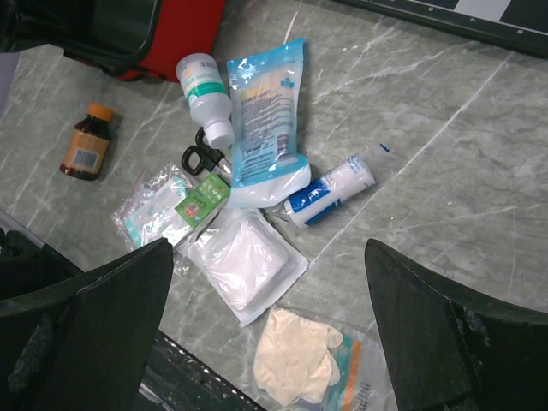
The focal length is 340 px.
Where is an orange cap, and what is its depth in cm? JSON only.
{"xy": [96, 110], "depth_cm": 43.1}
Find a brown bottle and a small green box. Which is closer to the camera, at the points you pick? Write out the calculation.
Brown bottle: pixel (84, 156), depth ≈ 42.8 cm
Small green box: pixel (211, 193), depth ≈ 35.8 cm
Comparison: 35.8 < 42.8
Closer to the camera: small green box
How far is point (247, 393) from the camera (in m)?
0.341
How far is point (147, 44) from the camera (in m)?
0.328
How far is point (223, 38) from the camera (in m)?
0.398
